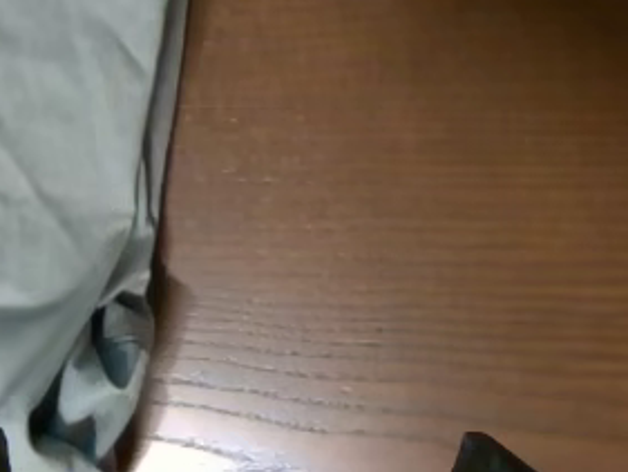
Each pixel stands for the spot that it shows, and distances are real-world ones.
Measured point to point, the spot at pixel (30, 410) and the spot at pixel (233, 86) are 5.4 inches apart.
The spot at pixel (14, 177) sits 10.3 inches from the camera.
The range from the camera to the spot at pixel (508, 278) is 10.2 inches.
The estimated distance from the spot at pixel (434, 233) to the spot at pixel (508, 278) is 1.2 inches.
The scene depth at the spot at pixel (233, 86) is 10.2 inches.
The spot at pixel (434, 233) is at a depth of 10.2 inches.
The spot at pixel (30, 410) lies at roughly 9.9 inches from the camera.
